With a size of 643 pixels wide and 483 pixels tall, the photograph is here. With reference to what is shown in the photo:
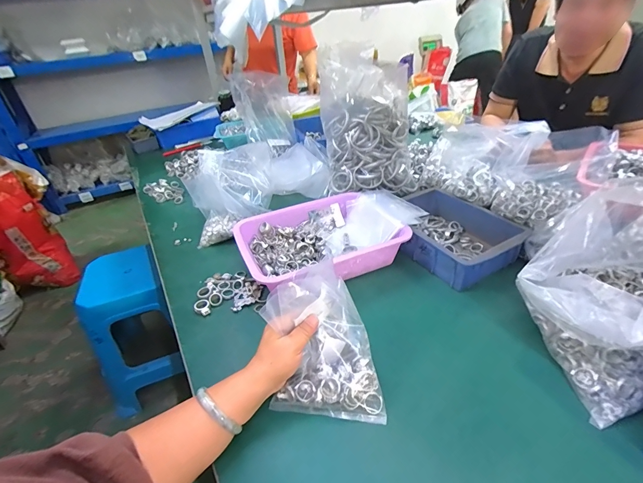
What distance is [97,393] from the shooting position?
1251mm

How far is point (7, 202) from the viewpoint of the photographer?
144.3 cm

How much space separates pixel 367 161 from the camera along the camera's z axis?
75.7 cm

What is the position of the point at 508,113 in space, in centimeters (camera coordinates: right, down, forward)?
(63.5, -43.7, 110.6)

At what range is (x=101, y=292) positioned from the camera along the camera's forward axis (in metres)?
1.00

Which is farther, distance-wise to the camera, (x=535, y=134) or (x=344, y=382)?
(x=535, y=134)

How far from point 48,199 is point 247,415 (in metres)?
2.56

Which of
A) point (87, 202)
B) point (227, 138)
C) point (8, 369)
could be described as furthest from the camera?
point (87, 202)

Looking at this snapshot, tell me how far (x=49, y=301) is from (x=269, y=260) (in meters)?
1.60

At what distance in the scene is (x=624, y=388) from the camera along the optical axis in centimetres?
38.8

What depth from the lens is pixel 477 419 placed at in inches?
15.31

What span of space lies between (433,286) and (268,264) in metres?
0.31

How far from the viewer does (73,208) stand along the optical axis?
2327 mm

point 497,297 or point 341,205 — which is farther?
point 341,205

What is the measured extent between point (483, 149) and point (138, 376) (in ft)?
4.09

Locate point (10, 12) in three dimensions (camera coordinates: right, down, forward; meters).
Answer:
(-1.438, -1.060, 1.503)

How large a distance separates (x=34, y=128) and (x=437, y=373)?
276.4cm

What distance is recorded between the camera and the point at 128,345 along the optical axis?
59.42 inches

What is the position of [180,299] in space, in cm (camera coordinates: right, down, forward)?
(-26.0, 10.7, 59.7)

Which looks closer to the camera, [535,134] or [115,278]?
[535,134]

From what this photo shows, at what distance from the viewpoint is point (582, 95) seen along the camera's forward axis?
94.5 cm

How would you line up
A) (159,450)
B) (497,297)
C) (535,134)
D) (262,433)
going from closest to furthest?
(159,450) → (262,433) → (497,297) → (535,134)

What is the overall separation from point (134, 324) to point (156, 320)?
91 millimetres
